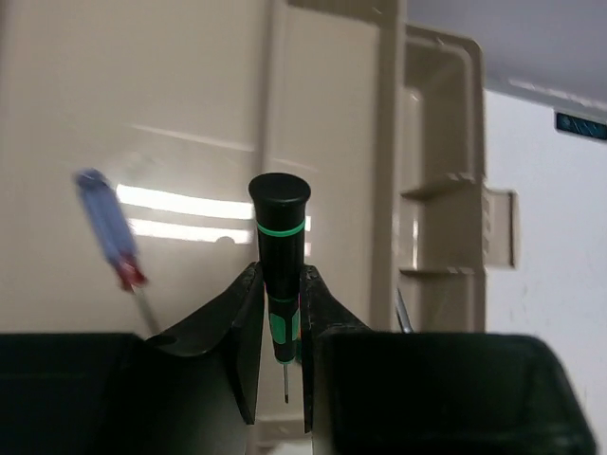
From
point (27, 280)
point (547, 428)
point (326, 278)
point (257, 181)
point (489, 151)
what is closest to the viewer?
point (547, 428)

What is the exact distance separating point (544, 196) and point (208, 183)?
0.541m

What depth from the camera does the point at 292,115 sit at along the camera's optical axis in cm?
33.7

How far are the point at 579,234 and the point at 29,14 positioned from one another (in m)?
0.706

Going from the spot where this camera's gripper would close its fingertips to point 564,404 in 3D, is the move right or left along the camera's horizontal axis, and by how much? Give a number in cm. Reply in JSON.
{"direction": "right", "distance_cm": 2.7}

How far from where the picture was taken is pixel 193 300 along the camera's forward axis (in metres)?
0.232

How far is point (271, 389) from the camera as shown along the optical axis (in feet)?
1.007

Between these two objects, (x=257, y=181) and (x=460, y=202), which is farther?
(x=460, y=202)

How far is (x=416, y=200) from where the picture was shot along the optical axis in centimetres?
49.5

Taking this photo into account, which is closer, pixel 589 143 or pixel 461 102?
pixel 461 102

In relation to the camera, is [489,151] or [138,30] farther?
[489,151]

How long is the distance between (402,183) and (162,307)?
1.190 ft

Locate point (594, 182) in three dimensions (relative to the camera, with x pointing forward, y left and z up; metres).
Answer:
(0.589, -0.477, 0.078)

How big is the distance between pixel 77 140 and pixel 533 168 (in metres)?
0.601

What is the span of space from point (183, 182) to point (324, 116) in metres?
0.163

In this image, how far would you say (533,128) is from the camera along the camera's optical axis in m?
0.572

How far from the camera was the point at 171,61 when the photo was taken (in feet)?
0.799

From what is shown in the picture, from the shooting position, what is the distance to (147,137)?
23.5 centimetres

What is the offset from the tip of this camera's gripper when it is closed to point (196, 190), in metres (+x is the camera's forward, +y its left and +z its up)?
(0.090, 0.059, 0.043)

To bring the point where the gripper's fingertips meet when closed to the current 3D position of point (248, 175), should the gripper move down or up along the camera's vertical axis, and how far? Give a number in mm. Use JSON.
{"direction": "up", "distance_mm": 54}

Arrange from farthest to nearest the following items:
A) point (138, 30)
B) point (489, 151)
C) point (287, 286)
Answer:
point (489, 151), point (138, 30), point (287, 286)

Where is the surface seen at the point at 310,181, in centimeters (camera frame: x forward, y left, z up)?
(33.4, -1.3, 4.4)

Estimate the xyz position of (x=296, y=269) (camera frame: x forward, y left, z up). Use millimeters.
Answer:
(135, 0, -14)

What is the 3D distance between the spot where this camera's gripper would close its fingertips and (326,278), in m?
0.183

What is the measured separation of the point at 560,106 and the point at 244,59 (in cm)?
57.7

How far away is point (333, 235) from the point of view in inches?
13.12

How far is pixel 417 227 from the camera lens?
0.493 metres
